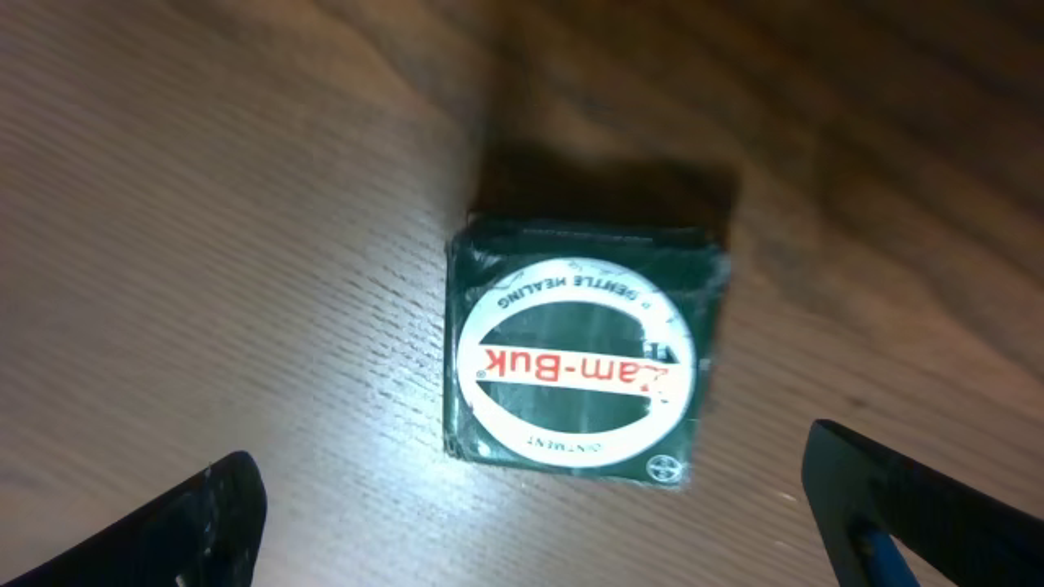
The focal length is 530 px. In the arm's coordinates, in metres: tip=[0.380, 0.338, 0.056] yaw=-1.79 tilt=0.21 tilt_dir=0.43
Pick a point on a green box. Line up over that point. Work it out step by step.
Green box: at (581, 300)
Where the gripper would land: (536, 394)
Error right in the image ~ 0.011 m
Error up in the image ~ 0.025 m
Image right, in the arm's axes = (cos(yaw), sin(yaw)) = (cos(-1.79), sin(-1.79)) = (-0.217, -0.976)
Image up, in the arm's axes = (-sin(yaw), cos(yaw)) = (0.976, -0.217)
Move = error right * image right + error up * image up = 0.011 * (-0.217, -0.976) + 0.025 * (0.976, -0.217) = (0.022, -0.016) m
New position = tip + move = (0.380, 0.338) + (0.022, -0.016) = (0.402, 0.322) m
Distance to move = sqrt(0.022**2 + (-0.016)**2) = 0.027 m
Already lined up (within 0.02 m)? 0.027 >= 0.02, so no
